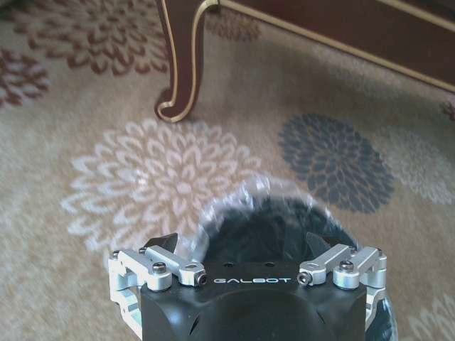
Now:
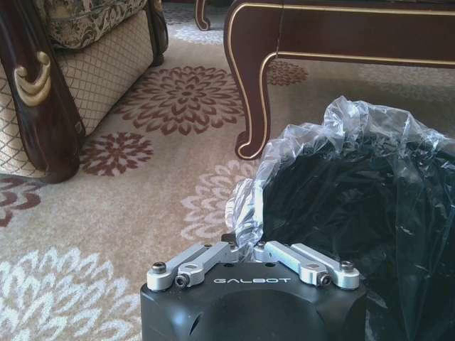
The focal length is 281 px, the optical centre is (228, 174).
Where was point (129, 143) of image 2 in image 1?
[16, 67]
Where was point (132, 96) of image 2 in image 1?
[35, 2]
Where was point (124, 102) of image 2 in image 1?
[21, 7]
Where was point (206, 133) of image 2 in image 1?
[125, 78]
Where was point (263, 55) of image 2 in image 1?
[201, 1]
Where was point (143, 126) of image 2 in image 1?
[41, 49]
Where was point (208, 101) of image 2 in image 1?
[138, 36]
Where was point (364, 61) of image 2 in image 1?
[316, 41]
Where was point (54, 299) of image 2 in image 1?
out of view
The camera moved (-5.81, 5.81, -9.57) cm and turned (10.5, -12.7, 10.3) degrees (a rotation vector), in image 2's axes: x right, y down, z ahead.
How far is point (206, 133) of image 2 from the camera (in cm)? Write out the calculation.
Match in image 1: (125, 78)
Lens distortion: small
With the camera's turn undone = (125, 78) rotated by (-10.5, 12.7, -10.3) degrees = (184, 149)
Disparity in x = 184 - 206 = -22 px
Pixels from centre = 184 - 228 = -44 px
Depth = (focal length · move right - pixels from centre · move ahead) / disparity = (281 · (-5.81) - (-44) · (-9.57)) / (-22) = (-1632.61 - 421.08) / (-22) = -2053.69 / (-22) = 93.3 cm
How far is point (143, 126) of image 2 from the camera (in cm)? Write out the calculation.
Match in image 1: (41, 49)
Lens distortion: small
With the camera's turn undone = (41, 49) rotated by (-10.5, 12.7, -10.3) degrees = (115, 141)
Disparity in x = 115 - 143 = -28 px
Pixels from centre = 115 - 228 = -113 px
Depth = (focal length · move right - pixels from centre · move ahead) / disparity = (281 · (-5.81) - (-113) · (-9.57)) / (-28) = (-1632.61 - 1081.41) / (-28) = -2714.02 / (-28) = 96.9 cm
